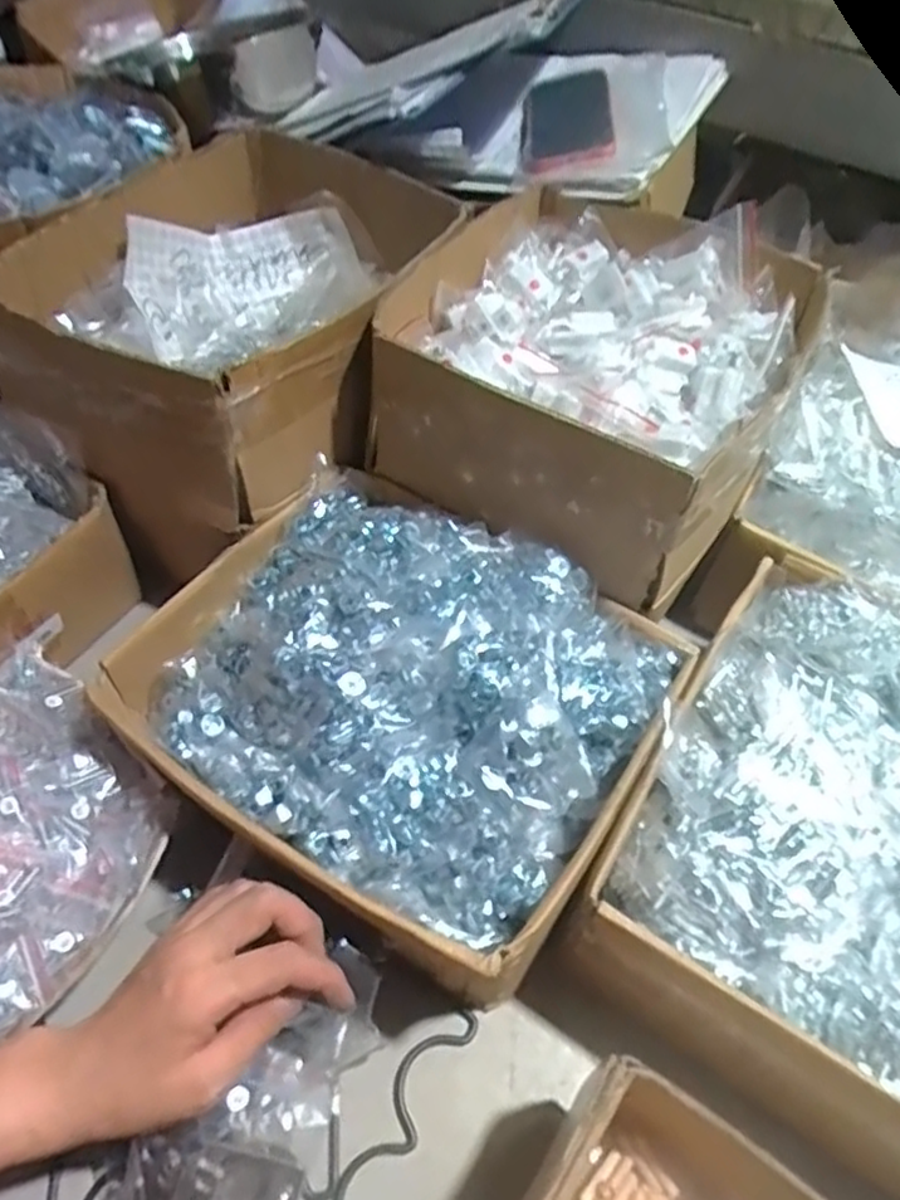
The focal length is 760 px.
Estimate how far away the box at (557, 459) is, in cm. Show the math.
Endpoints: (379, 302), (754, 477)
Physical size ≈ 33.5 cm
Size in pixels = √((754 - 379)² + (477 - 302)²) = 414 px
Distance from the camera = focal length · physical size / size in pixels = 760 · 33.5 / 414 = 61.5 cm
